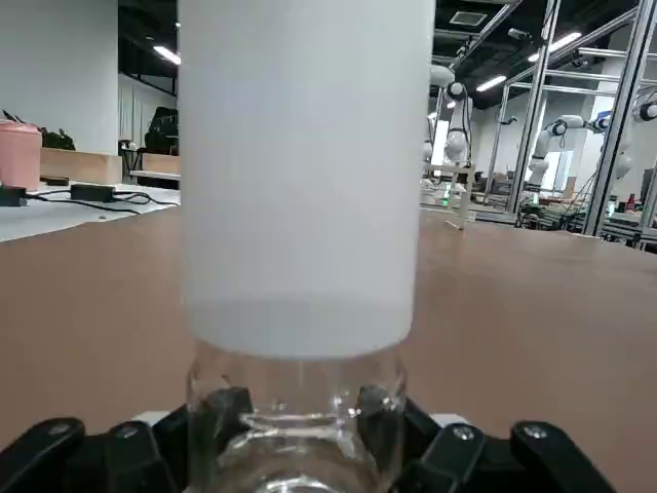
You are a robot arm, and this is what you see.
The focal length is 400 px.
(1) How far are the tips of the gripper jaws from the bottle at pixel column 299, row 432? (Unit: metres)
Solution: 0.065
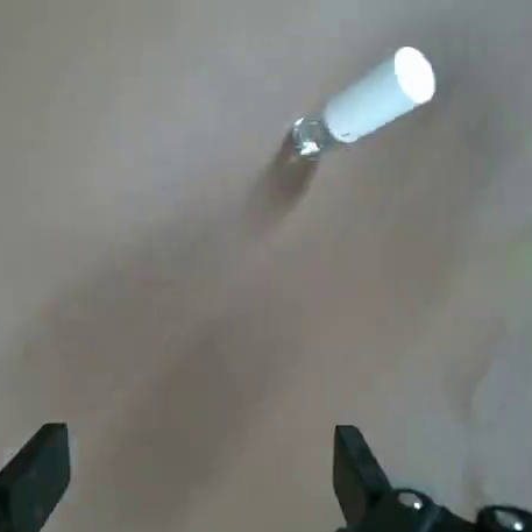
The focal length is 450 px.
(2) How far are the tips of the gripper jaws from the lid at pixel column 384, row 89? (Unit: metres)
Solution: 0.436
